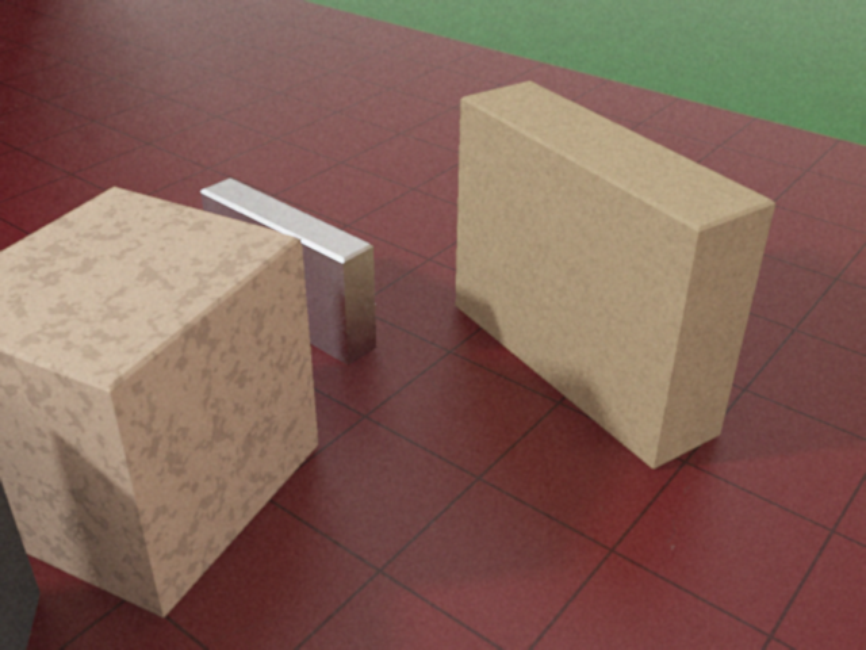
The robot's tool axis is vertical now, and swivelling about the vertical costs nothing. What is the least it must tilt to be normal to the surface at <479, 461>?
~0°
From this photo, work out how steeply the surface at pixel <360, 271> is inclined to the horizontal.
~90°
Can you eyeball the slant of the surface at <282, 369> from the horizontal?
~90°
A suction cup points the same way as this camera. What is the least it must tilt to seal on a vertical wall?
~35°
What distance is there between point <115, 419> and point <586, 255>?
~126mm
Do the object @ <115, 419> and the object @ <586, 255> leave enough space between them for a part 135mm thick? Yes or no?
no
